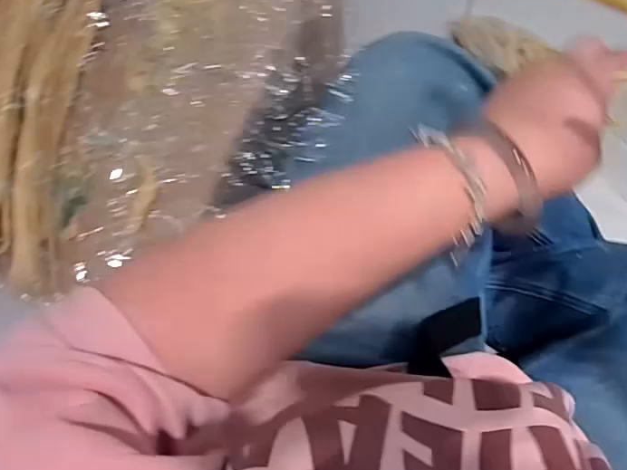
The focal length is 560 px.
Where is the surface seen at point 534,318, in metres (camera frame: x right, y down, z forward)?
(0.225, 0.082, 0.536)

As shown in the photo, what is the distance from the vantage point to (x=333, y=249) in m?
0.215

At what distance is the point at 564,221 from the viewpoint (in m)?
0.554

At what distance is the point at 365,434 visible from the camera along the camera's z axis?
0.633 ft

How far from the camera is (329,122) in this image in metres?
0.395

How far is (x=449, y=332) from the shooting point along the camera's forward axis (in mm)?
423

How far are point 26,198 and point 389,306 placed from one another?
0.892 feet

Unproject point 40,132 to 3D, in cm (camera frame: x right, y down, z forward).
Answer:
(-19.7, -8.0, 36.7)

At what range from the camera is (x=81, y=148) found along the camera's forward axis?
39.4cm

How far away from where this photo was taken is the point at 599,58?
0.276 m

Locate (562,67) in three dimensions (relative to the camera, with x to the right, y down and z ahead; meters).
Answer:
(0.129, -0.094, 0.268)

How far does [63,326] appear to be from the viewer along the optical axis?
0.188m

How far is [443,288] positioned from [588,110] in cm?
20.3

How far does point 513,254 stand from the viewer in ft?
1.804
